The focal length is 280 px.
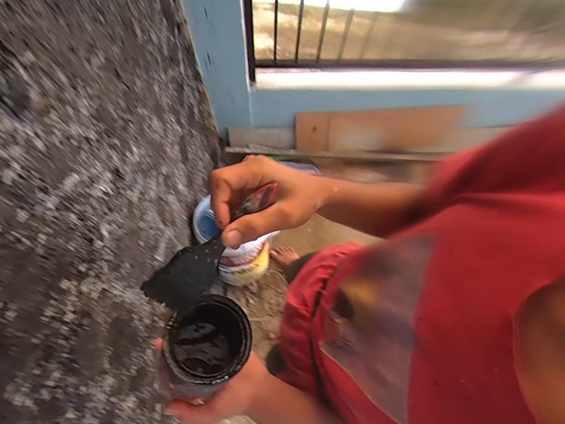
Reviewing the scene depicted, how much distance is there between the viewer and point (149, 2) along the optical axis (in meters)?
0.782

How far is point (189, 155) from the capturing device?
119.0cm

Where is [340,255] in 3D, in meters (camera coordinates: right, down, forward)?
(0.118, 0.089, 0.579)

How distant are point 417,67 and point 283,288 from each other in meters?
1.276

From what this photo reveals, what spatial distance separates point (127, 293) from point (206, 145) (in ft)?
3.360

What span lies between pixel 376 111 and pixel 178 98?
1.025 meters

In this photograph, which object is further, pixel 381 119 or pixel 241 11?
pixel 381 119

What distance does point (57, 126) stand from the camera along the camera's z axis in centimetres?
43.6

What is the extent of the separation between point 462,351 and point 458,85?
1604 millimetres

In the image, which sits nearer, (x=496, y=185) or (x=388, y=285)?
(x=496, y=185)

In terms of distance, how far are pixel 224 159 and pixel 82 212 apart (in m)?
1.274

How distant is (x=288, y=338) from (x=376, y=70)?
4.130 feet

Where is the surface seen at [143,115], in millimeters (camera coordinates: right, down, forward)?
(-357, -247, 730)

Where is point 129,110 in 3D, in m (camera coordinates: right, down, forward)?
(-0.356, -0.238, 0.664)

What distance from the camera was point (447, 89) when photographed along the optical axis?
4.761ft

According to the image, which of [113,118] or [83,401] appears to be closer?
[83,401]

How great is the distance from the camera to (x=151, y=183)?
77.8cm

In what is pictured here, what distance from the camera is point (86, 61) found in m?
0.523

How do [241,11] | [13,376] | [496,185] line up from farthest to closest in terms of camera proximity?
[241,11] → [13,376] → [496,185]

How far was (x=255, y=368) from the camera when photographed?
43.1cm

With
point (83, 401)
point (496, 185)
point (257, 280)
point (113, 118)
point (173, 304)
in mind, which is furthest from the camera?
point (257, 280)

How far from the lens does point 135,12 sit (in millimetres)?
708

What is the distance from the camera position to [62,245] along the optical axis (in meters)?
0.442
